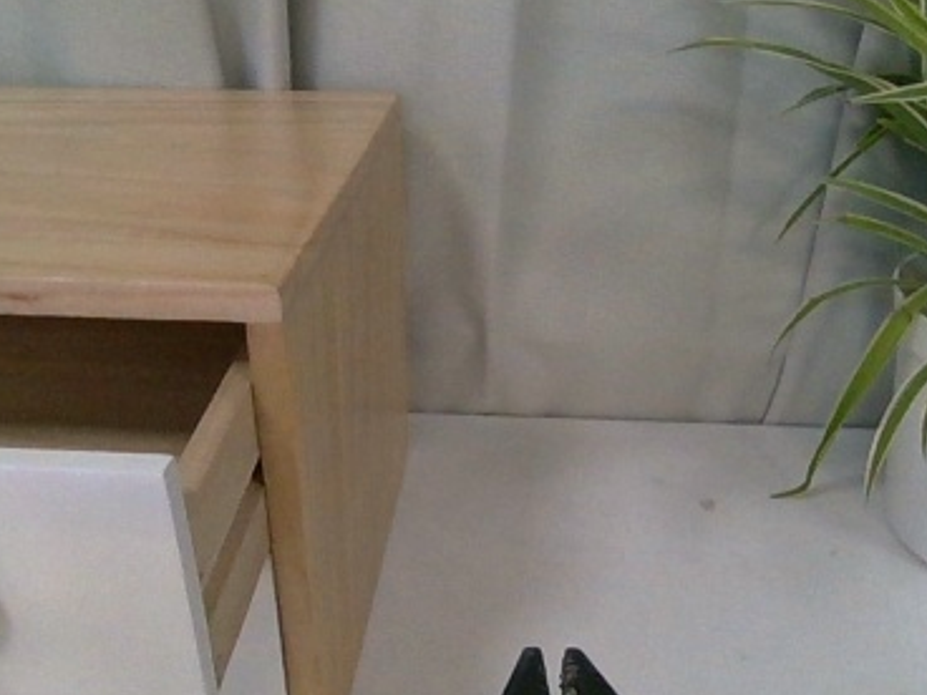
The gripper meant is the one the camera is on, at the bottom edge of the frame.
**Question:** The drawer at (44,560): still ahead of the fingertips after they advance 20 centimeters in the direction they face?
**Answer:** no

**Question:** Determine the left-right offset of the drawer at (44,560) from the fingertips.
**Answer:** 10.4 centimeters left

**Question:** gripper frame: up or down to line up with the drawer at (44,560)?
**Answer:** down

